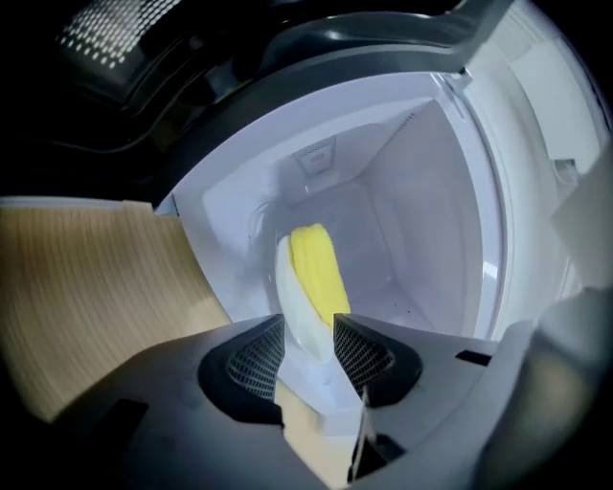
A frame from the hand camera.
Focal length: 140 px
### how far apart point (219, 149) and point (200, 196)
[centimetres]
Estimated: 4cm.

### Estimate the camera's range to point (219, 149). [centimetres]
Looks like 6cm.

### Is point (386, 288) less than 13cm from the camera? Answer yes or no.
No

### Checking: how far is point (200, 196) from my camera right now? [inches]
Its depth is about 3in.

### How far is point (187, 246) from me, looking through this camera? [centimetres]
10cm.

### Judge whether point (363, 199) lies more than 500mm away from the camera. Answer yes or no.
No

